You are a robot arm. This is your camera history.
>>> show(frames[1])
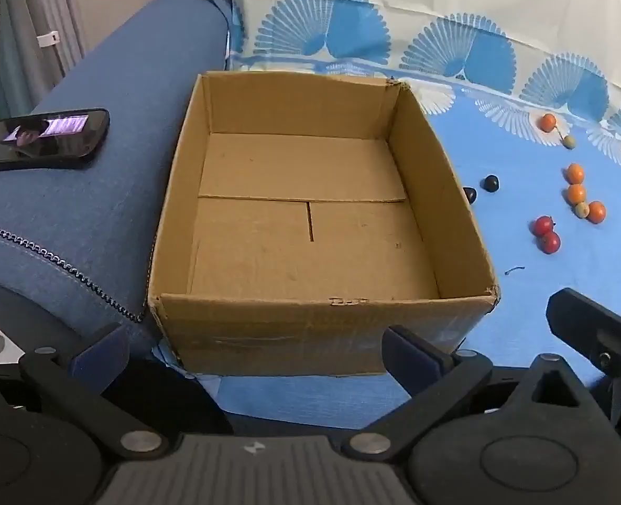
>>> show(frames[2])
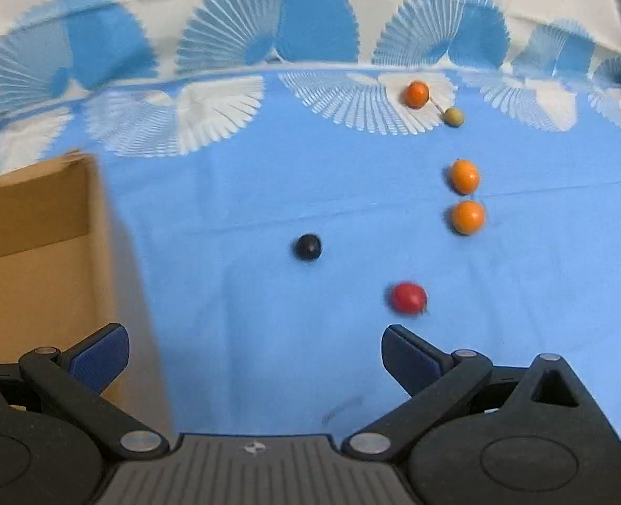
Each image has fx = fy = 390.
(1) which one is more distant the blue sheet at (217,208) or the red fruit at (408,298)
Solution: The blue sheet
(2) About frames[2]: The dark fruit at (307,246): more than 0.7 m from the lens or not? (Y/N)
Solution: N
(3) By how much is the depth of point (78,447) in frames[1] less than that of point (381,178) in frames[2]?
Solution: 0.391 m
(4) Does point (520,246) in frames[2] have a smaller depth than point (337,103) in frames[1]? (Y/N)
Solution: Y
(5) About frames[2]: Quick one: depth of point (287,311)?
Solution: 0.352 m
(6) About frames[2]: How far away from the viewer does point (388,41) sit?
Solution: 0.526 m
